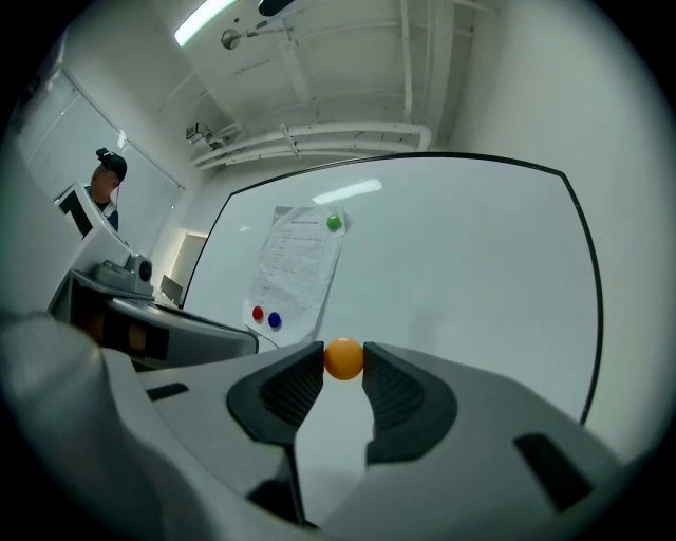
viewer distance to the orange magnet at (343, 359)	111 mm
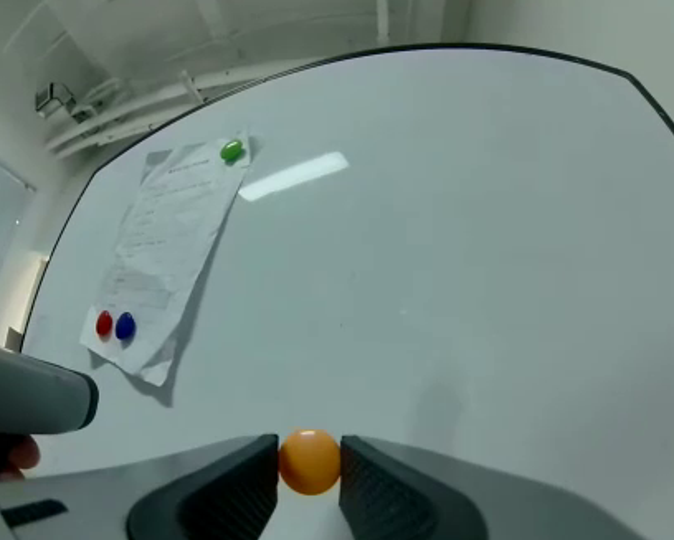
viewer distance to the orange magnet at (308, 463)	89 mm
